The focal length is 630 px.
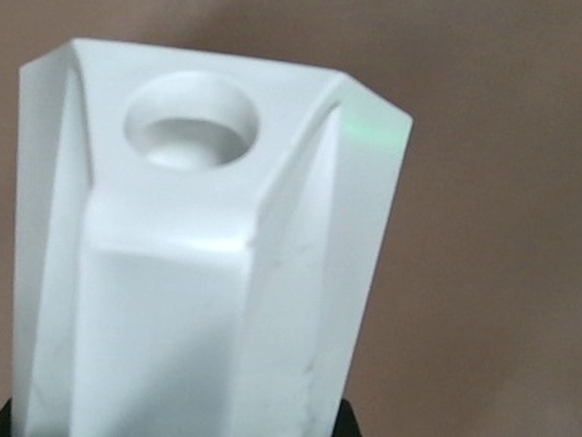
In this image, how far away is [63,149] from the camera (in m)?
0.099

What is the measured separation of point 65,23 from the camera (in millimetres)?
536

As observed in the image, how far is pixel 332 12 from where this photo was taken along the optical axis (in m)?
0.600

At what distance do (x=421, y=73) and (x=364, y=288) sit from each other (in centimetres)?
52.9

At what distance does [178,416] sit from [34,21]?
52.4cm

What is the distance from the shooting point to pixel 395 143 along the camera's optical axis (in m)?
0.121

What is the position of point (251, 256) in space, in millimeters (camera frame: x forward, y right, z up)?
(88, -6, -5)

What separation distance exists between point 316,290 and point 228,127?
1.27 inches

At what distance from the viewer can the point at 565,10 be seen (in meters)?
0.662

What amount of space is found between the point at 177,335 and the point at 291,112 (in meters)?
0.040

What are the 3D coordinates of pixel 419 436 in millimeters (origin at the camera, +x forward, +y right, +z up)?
(613, 120, -206)

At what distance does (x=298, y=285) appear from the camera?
0.108 meters

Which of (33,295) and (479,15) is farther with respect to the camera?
(479,15)

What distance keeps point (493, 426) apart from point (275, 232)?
0.600 m

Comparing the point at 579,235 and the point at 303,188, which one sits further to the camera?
the point at 579,235

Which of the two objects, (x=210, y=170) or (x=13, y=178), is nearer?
(x=210, y=170)

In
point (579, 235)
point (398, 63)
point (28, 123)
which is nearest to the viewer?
point (28, 123)

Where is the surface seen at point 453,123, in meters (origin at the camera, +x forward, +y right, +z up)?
(0.628, 0.155, 0.092)

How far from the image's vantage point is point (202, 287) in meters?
0.087

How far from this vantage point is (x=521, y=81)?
64.7cm

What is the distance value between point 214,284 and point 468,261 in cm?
57.1

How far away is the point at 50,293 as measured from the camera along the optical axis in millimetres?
98

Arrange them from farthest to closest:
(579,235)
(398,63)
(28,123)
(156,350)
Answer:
(579,235) > (398,63) > (28,123) > (156,350)
